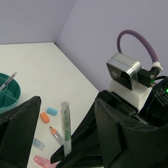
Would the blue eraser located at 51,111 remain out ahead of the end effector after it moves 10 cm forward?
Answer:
yes
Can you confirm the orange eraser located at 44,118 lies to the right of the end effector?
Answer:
no
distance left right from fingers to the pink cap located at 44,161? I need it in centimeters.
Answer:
Close to 8.0 cm to the left.
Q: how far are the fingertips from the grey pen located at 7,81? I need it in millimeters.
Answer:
About 322 mm.
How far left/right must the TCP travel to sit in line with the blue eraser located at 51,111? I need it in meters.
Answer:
For the blue eraser located at 51,111: 0.078 m to the left.
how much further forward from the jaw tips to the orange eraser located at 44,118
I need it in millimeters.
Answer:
153 mm forward.
